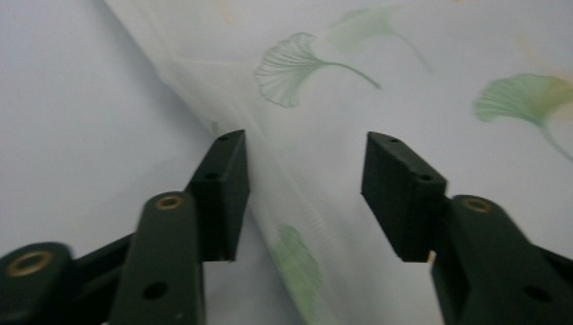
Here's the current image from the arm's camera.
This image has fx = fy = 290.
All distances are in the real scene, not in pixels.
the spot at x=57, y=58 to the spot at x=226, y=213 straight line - 0.14 metres
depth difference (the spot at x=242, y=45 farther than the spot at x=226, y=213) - 0.08 metres
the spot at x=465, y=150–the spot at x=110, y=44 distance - 0.19 metres
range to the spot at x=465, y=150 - 0.14 metres
